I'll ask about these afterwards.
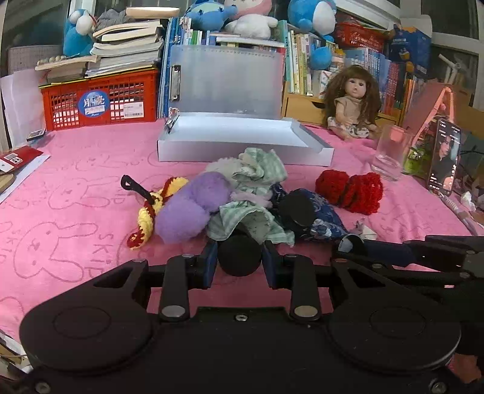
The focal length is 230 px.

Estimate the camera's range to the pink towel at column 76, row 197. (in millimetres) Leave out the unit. 237
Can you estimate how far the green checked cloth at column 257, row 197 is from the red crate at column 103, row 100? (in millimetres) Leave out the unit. 575
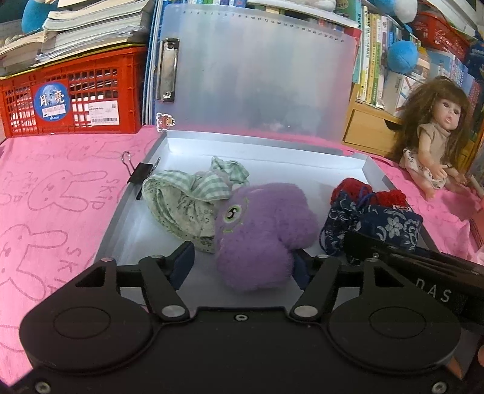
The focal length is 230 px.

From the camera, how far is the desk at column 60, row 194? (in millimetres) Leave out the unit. 200
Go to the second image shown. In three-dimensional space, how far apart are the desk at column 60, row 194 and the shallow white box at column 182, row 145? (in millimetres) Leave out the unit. 171
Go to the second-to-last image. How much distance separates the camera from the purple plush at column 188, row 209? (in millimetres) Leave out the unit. 175
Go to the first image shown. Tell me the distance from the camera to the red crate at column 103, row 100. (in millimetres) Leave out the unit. 510
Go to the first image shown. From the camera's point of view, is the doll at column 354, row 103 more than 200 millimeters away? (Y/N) Y
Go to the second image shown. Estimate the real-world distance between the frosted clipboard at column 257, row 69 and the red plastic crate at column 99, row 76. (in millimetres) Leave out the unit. 257
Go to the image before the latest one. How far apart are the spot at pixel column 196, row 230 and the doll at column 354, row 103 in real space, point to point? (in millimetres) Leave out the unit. 630
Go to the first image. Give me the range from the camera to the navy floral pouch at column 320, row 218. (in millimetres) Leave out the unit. 201
